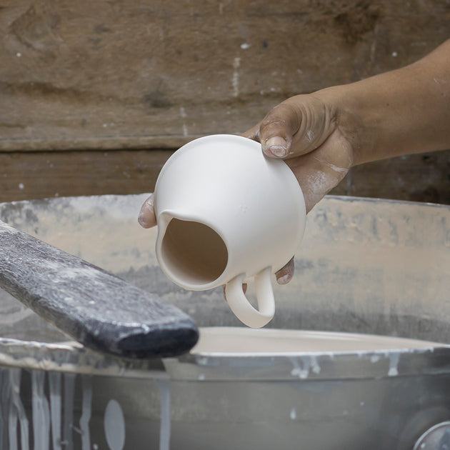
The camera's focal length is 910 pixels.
The camera depth at the pitcher handle at (x=246, y=305) is 23 inches.
The estimated depth of the white ceramic pitcher at (x=227, y=220) from the camera is 22 inches.
The distance separating the pitcher handle at (x=246, y=305) and the white ceramic pitcher at (x=227, y=220) is roughly 2 inches.
Between pixel (x=301, y=166) and pixel (x=135, y=345), the more distant from the lens is pixel (x=301, y=166).
The camera sees pixel (x=176, y=335) at a depth of 18 inches.
Looking through the camera, pixel (x=365, y=213) is about 32 inches away.
